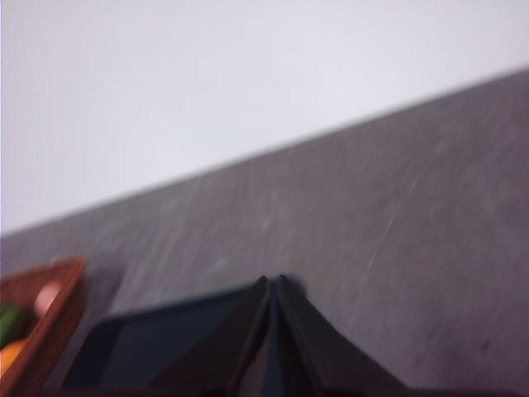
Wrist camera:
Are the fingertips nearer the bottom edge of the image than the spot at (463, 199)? yes
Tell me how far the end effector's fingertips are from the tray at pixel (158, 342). about 32.3cm
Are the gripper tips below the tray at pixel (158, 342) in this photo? no
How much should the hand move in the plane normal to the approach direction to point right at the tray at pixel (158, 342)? left: 12.0cm / down: 21.5cm
